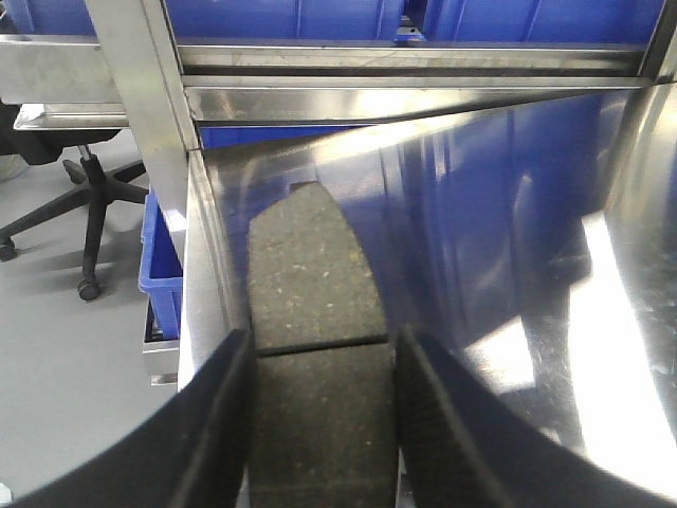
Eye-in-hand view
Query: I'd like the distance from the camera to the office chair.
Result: 1.59 m
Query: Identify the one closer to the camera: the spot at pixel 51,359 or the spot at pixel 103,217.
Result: The spot at pixel 51,359
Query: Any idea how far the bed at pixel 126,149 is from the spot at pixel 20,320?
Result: This image doesn't seem to have a bed in it.
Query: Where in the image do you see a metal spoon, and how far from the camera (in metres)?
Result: I don't see any metal spoon in this image.
